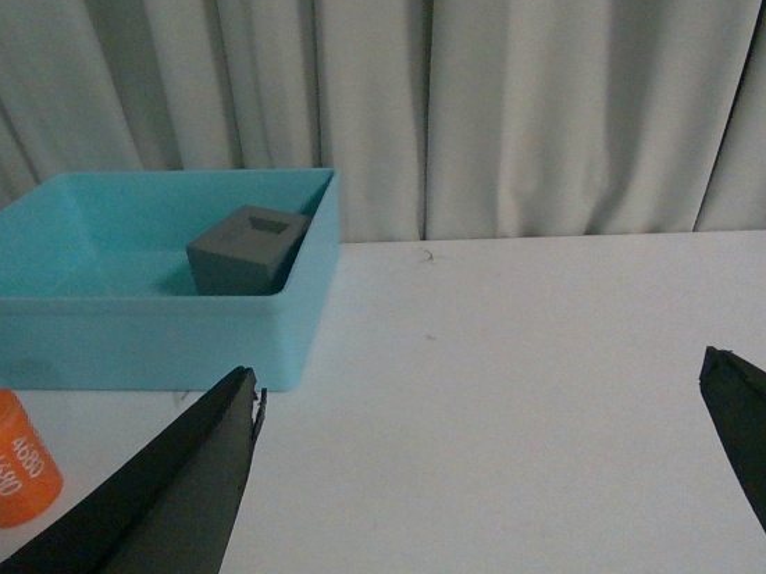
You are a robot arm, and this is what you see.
Viewing this photo upside down, on which side of the orange cylinder at [14, 480] does the cube at [242, 257] appear: left or right?
Answer:
Left
If this image were projected onto a thin screen and watched from behind the screen, would the cube at [242, 257] appear to the left or right of the orange cylinder at [14, 480]?
Answer:
Left
